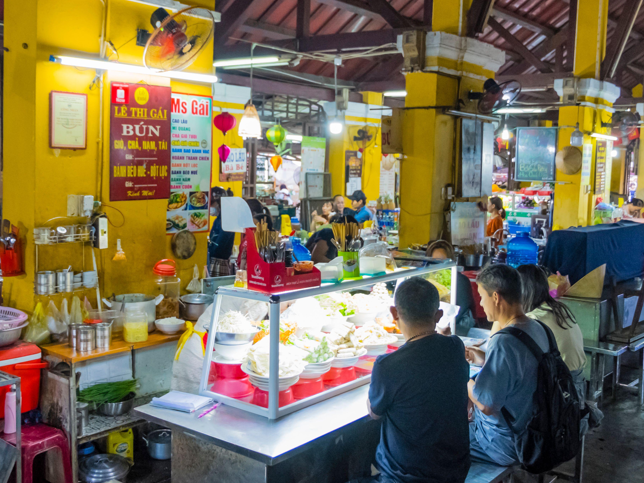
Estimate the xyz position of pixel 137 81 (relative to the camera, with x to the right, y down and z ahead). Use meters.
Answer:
(-1.50, -1.30, 5.14)

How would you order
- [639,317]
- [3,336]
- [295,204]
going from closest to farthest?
[3,336] < [639,317] < [295,204]

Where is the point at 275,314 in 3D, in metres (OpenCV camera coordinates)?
(-0.23, 0.37, 3.26)

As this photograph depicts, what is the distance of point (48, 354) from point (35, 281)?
0.55 metres

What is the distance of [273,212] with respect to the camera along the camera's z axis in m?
12.4

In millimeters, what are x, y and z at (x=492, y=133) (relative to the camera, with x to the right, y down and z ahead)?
(2158, -1372, 8098)

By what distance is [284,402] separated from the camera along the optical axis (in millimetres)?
3488

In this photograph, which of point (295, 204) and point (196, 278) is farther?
point (295, 204)

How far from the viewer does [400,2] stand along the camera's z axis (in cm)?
1347

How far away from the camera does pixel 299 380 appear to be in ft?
12.3

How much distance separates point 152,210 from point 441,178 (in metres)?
3.57

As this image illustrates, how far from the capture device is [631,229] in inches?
281

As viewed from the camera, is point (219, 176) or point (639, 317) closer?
point (639, 317)

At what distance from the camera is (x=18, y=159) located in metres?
4.71

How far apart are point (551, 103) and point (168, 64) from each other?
39.6 ft

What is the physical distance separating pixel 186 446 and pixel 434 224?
15.4ft

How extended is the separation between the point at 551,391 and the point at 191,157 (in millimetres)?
3624

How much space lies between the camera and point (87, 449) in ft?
15.3

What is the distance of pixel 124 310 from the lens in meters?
4.85

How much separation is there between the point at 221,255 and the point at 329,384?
3675 mm

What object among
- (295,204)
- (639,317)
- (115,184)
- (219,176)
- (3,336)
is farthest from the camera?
(295,204)

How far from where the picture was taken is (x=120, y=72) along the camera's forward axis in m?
4.99

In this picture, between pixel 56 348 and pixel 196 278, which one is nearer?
pixel 56 348
